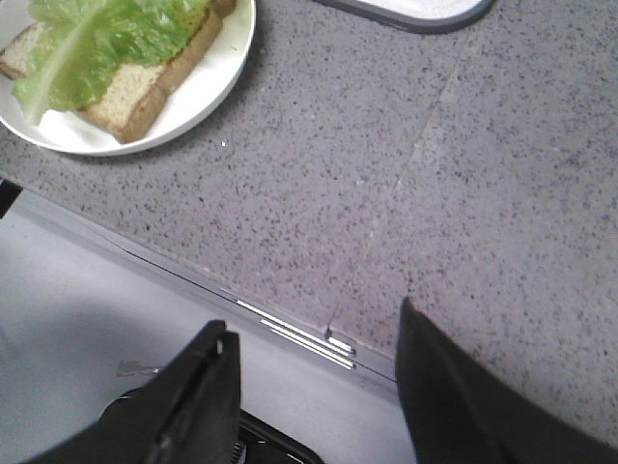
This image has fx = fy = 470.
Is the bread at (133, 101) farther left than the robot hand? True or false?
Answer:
True.
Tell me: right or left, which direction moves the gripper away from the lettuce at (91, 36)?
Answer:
Right.
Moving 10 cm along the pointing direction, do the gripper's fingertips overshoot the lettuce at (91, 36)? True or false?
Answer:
False.
